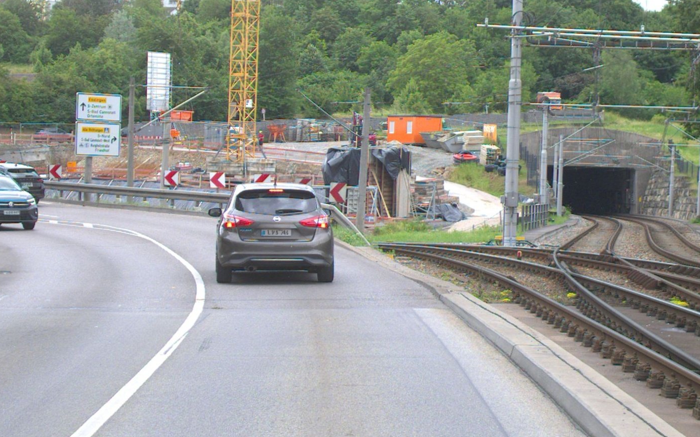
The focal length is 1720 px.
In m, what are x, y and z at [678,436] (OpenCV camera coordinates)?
(1.88, 1.24, 9.84)

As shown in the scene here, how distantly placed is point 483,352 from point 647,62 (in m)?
35.8

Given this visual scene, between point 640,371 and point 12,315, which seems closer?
point 640,371

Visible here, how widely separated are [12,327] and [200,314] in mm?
2852

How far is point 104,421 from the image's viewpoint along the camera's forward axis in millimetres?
10950

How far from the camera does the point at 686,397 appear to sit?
42.3 feet

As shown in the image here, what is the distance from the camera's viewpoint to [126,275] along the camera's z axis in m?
27.7

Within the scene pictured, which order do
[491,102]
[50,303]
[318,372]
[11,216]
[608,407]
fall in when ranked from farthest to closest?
[491,102] > [11,216] > [50,303] > [318,372] > [608,407]

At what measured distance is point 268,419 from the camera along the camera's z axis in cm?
1113

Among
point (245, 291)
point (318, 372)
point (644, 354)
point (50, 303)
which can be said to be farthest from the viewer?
point (245, 291)

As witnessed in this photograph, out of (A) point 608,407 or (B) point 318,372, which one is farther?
(B) point 318,372

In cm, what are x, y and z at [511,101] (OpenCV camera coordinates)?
(530, -383, 5657)

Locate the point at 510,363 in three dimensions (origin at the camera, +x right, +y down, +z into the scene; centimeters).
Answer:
(138, 124, 1484)

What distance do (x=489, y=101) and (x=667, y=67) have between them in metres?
7.89

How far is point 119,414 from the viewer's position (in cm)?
1128

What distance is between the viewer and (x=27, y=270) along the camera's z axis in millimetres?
29009

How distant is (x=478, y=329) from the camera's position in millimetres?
18299

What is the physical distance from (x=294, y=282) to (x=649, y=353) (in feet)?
37.0

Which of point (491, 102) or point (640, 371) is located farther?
point (491, 102)

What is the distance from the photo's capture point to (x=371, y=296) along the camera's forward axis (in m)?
23.0

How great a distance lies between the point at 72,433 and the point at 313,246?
14579mm

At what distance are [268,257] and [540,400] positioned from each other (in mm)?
12788

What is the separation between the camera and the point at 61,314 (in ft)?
65.5
